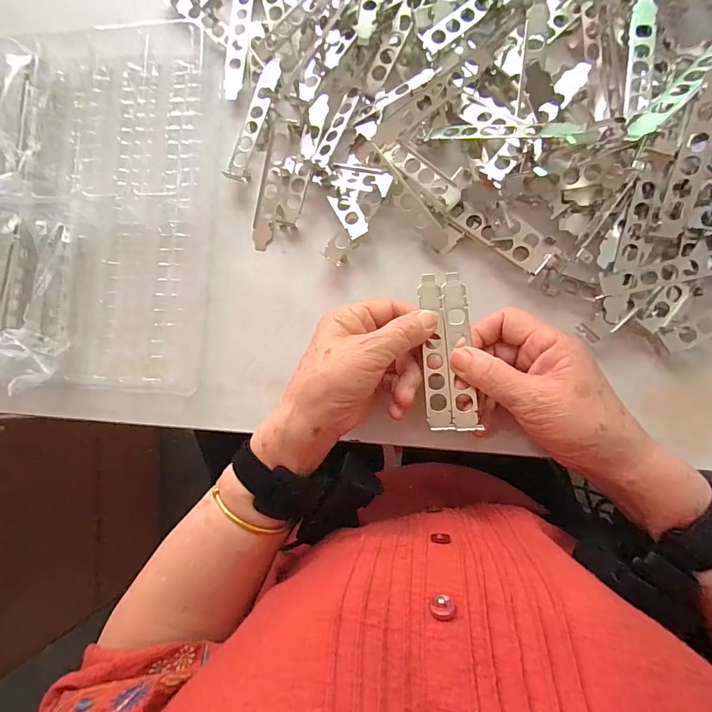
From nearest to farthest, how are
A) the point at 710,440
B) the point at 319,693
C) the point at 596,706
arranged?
the point at 596,706 → the point at 319,693 → the point at 710,440

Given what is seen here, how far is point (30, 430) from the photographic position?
74.9 centimetres

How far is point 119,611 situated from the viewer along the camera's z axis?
29.6cm

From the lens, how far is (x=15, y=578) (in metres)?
0.70

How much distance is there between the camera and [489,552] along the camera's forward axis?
24.3 centimetres

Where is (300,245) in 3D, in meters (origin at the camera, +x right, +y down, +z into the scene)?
(-0.051, -0.101, 0.375)

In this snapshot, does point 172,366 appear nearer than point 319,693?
No

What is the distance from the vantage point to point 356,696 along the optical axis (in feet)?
0.57

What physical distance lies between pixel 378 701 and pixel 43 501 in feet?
2.79

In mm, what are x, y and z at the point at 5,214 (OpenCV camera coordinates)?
(-323, -130, 377)

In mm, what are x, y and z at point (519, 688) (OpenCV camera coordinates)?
(67, 137, 168)

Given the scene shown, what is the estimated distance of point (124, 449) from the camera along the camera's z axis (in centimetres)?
96.1

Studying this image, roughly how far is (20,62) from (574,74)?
0.50 meters

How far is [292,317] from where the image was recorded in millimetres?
371

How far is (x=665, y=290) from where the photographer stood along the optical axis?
0.32 metres

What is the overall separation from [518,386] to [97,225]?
0.40m

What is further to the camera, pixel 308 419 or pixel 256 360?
pixel 256 360

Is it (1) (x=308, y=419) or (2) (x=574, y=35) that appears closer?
(1) (x=308, y=419)

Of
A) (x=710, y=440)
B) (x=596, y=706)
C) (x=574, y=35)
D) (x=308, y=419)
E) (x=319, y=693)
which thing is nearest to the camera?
(x=596, y=706)

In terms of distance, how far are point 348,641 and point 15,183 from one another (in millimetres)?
471

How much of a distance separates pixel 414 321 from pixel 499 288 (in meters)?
0.10

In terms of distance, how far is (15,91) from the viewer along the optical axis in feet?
1.28

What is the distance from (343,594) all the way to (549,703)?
0.10 metres
